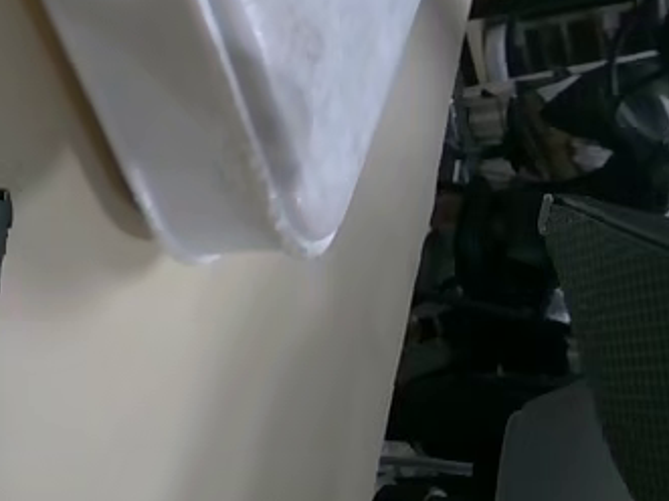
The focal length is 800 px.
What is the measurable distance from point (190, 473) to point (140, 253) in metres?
0.040

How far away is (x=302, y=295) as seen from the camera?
0.586ft

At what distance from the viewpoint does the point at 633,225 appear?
0.089 meters

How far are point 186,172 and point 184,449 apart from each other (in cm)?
5.1

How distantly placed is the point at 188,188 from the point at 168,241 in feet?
0.043

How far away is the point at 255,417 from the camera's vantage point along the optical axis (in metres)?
0.157

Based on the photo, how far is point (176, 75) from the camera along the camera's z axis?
97mm

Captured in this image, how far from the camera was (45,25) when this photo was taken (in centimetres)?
10.0

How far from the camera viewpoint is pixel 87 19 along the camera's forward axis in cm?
9.6

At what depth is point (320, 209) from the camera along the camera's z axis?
11.1 cm

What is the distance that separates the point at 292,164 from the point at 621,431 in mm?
48

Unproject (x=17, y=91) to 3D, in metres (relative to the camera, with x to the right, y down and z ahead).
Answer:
(-0.040, -0.020, 0.096)

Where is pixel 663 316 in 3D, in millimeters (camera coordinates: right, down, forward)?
(31, 6, 82)

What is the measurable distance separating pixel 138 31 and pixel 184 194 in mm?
26

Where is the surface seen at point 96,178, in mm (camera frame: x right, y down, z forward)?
(-34, -10, 111)

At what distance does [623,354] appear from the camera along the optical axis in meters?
0.089

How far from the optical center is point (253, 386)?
157mm
